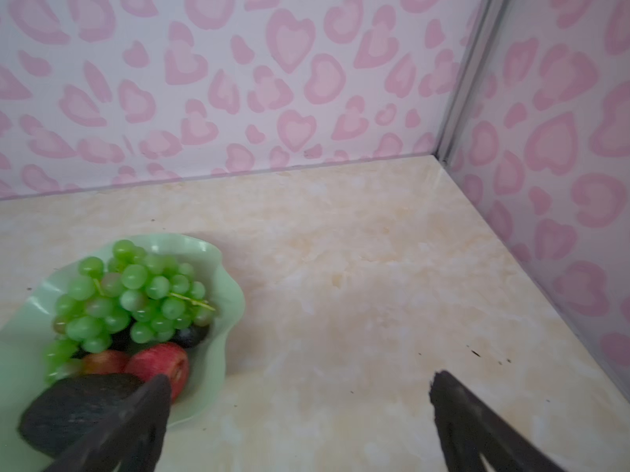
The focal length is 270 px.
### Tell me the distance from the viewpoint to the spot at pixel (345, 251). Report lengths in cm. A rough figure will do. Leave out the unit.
37

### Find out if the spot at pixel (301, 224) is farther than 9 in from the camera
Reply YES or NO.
YES

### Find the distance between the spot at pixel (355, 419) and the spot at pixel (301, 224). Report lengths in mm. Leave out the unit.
244

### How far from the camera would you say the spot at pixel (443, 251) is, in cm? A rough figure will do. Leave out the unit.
38

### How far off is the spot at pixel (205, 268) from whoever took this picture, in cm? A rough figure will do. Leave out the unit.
29

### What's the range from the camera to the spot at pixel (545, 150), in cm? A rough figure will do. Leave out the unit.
38

